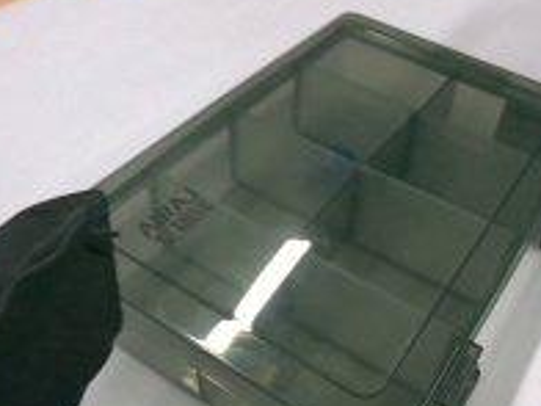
From where the camera sits, does the spot at (500, 48) lie nearer than the spot at (382, 249)? Answer yes or no. -> No.
please estimate depth for the spot at (313, 294) -> 20.7 cm.
Tell me how far it is between the spot at (382, 249) and the spot at (313, 294). -> 5.2 cm.
Distance of the spot at (169, 106) from the lens? -> 33.0 cm.
Is the spot at (371, 125) set back farther from the camera than the spot at (302, 274)? Answer yes or no. -> Yes.
